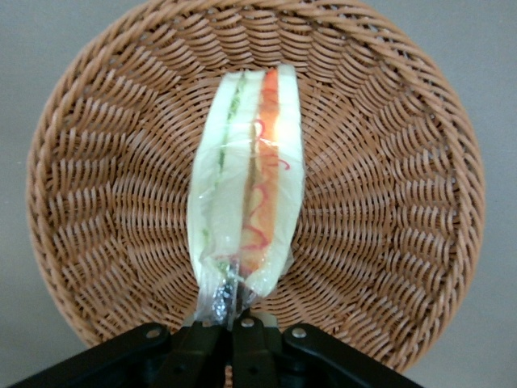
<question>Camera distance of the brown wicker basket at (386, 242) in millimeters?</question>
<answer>239 millimetres</answer>
